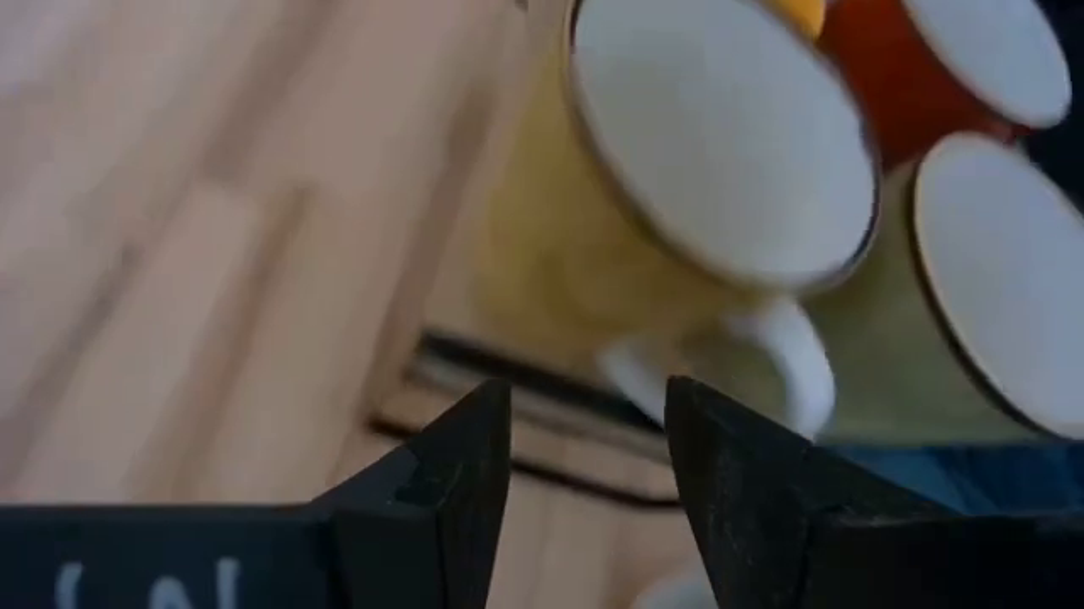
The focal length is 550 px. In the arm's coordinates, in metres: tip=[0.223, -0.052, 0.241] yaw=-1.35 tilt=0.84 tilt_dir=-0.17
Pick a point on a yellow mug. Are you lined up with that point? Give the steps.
Yellow mug: pixel (683, 205)
Spot straight below the gripper: (397, 501)
Error right in the picture ≈ 0.017 m
Error up in the picture ≈ 0.044 m
Picture right, in the arm's axes = (cos(yaw), sin(yaw)) = (cos(-1.35), sin(-1.35)) = (0.219, -0.976)
Picture up, in the arm's axes = (-sin(yaw), cos(yaw)) = (0.976, 0.219)
Move = error right * picture right + error up * picture up = 0.017 * (0.219, -0.976) + 0.044 * (0.976, 0.219) = (0.047, -0.007) m
New position = tip + move = (0.223, -0.052) + (0.047, -0.007) = (0.270, -0.059) m
Distance to move = sqrt(0.047^2 + (-0.007)^2) = 0.048 m
Lined up (within 0.02 m)? 0.048 >= 0.02, so no
